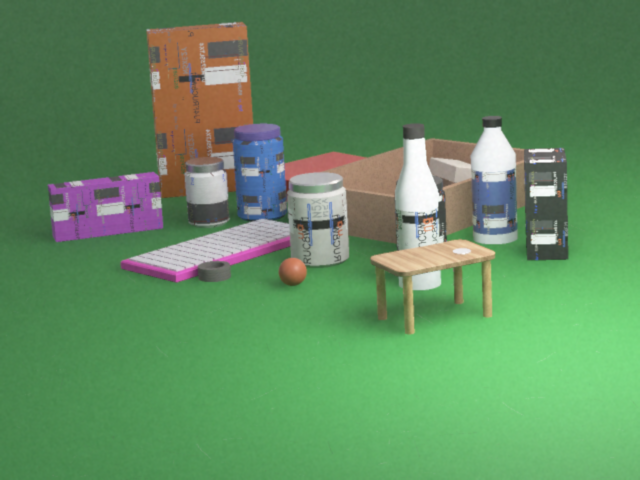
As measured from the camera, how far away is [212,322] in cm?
221.9

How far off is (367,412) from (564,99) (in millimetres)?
1921

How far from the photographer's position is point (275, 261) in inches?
98.27

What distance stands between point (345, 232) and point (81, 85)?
1.91 m

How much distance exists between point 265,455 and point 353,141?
163.8cm

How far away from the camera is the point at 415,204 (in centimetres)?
227.8

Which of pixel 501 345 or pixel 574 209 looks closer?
pixel 501 345

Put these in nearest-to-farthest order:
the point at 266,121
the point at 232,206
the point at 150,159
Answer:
the point at 232,206 → the point at 150,159 → the point at 266,121

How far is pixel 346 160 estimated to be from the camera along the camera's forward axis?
2974 mm

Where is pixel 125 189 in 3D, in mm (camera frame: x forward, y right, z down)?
(2694, -321, -83)

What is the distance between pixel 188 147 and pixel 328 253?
1.897 feet

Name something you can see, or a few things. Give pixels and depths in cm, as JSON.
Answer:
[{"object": "jar", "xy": [318, 219], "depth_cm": 242.2}]

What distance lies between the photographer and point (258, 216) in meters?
2.73

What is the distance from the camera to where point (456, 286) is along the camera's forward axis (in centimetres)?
223.3

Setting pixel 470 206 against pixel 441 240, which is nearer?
pixel 441 240

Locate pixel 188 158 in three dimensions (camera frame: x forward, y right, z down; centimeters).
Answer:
(293.1, -23.6, -14.6)

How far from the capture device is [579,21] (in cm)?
483.3

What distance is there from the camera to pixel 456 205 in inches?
102.25
